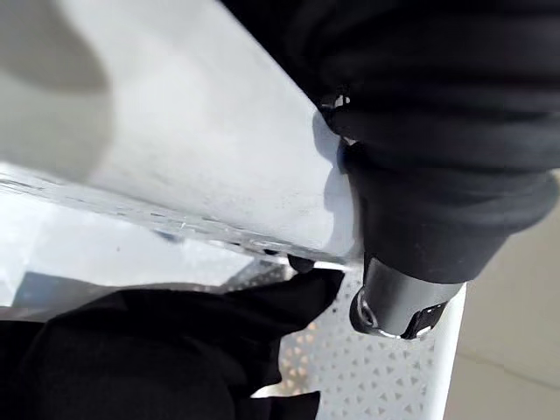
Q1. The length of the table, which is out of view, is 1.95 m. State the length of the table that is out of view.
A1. The table is 1.95 m long.

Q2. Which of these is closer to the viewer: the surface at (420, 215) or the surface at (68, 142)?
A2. The surface at (68, 142)

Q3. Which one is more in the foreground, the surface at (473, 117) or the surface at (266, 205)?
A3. The surface at (473, 117)

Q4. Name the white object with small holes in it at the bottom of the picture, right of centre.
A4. A perforated plastic basket

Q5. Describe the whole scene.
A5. A close-up view looks down past a large pale surface towards a white perforated basket. Black fabric lies at the lower left, and a bulky black ribbed object with a silver-grey end hangs at the upper right. Strong light casts shadows on the pale surfaces, and a plain beige-grey surface shows at the right edge.

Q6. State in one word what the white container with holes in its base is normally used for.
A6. Storage

